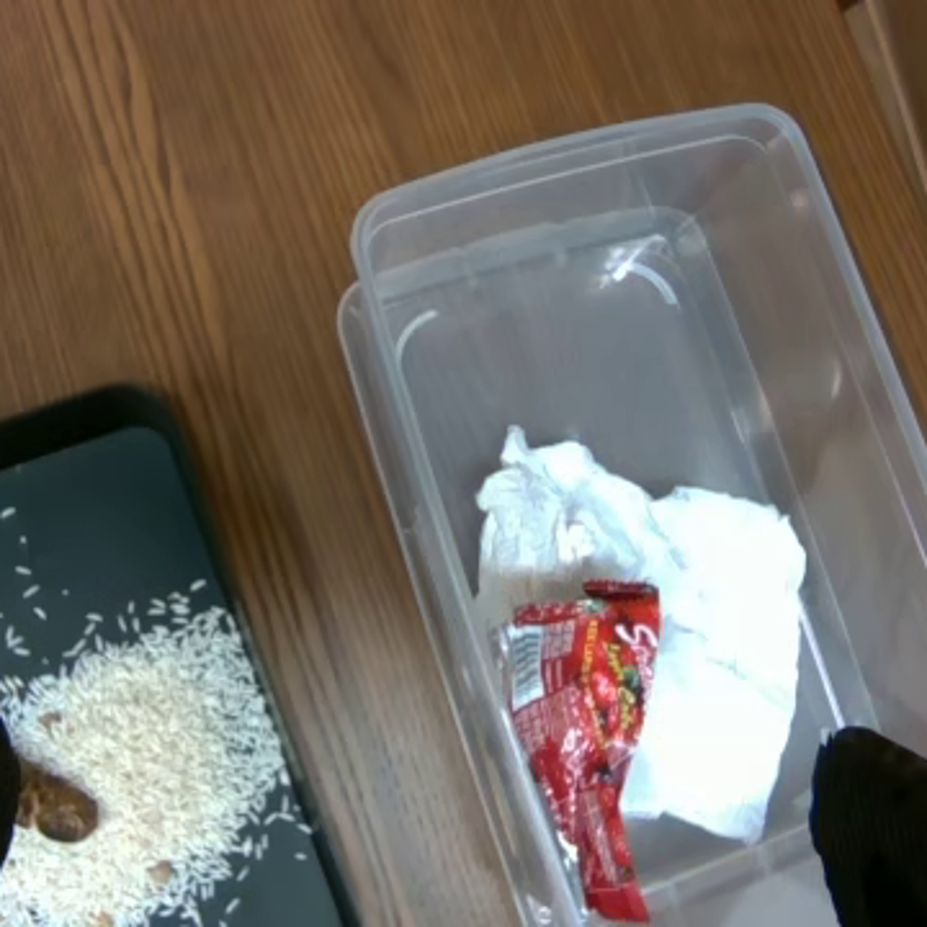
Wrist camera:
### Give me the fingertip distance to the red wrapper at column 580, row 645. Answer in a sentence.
The red wrapper at column 580, row 645 sits 243 millimeters from the gripper's fingertips.

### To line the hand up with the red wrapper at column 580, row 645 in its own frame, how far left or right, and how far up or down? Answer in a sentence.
To center the red wrapper at column 580, row 645 on the tool axis, the gripper moves 62 millimeters right and 135 millimeters down.

